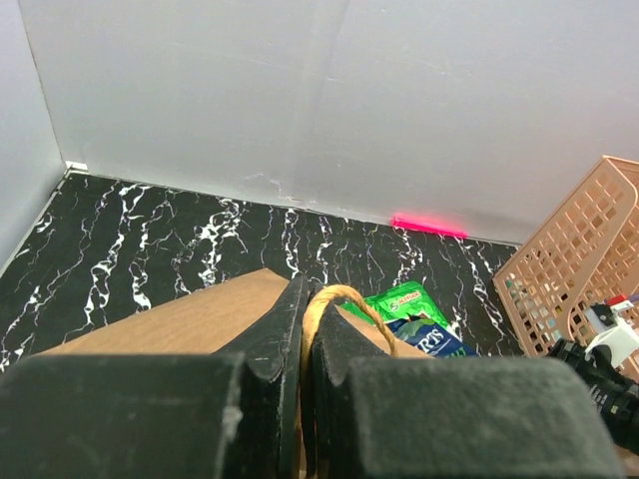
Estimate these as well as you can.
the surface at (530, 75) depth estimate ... 58.0 cm
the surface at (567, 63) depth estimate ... 57.0 cm
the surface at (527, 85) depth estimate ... 59.1 cm
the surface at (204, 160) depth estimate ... 66.3 cm
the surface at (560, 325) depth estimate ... 55.5 cm
